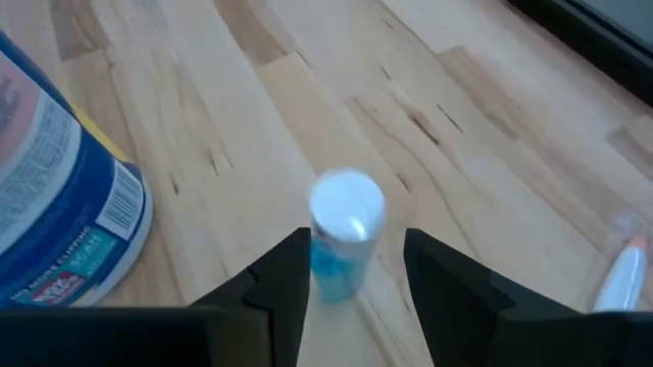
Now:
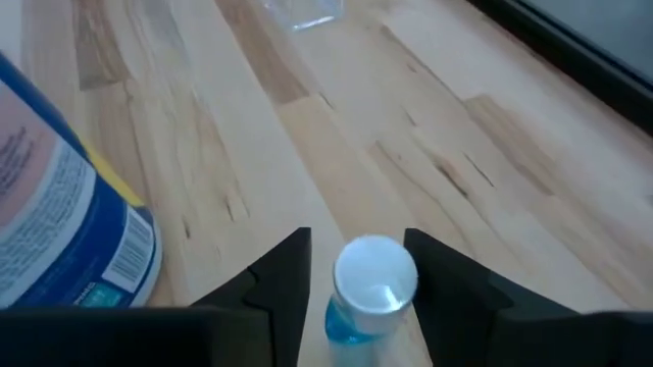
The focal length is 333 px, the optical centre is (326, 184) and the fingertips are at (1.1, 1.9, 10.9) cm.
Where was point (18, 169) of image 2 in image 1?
[8, 117]
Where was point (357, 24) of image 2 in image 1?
out of view
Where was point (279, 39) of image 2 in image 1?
[256, 1]
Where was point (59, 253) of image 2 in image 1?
[54, 196]
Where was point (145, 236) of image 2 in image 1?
[134, 188]
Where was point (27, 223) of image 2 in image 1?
[21, 166]
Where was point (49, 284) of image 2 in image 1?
[49, 224]
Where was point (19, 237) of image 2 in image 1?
[15, 178]
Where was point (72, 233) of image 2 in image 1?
[64, 180]
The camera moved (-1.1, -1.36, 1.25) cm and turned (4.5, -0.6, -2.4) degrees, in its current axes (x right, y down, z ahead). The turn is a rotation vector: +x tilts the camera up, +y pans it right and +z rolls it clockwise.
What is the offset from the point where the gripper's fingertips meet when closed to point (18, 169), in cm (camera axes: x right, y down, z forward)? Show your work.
In image 1: (8, 117)
Lens distortion: small
Corrected for the turn = (8, 117) rotated by (-4.5, 0.6, 2.4) degrees = (21, 132)
Shift in y = 132 - 169 = -37 px
Pixels from centre = 132 - 184 = -52 px
Depth = (focal length * move down - pixels from centre * move ahead) / shift = (333 * (-1.36) - (-52) * 1.25) / (-37) = (-452.88 - (-65)) / (-37) = -387.88 / (-37) = 10.5 cm
Right of the camera = (x - centre x) * depth / focal length = (18 - 326) * 10.5 / 333 = -9.7 cm
Down from the camera = (y - centre y) * depth / focal length = (169 - 184) * 10.5 / 333 = -0.5 cm
From the fingertips = (right, down, depth) - fingertips = (-9.7, -0.5, 10.5) - (1.1, 1.9, 10.9) = (-10.8, -2.4, -0.4) cm
Is that point where the fingertips would close? no
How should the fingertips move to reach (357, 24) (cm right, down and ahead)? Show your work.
In image 1: out of view, so can't triangulate
Depth by eye ~ 30.8 cm
Right of the camera = (x - centre x) * depth / focal length = (357 - 326) * 30.8 / 333 = 2.9 cm
Down from the camera = (y - centre y) * depth / focal length = (24 - 184) * 30.8 / 333 = -14.8 cm
From the fingertips = (right, down, depth) - fingertips = (2.9, -14.8, 30.8) - (1.1, 1.9, 10.9) = (1.8, -16.7, 19.9) cm
Is that point where the fingertips would close? no
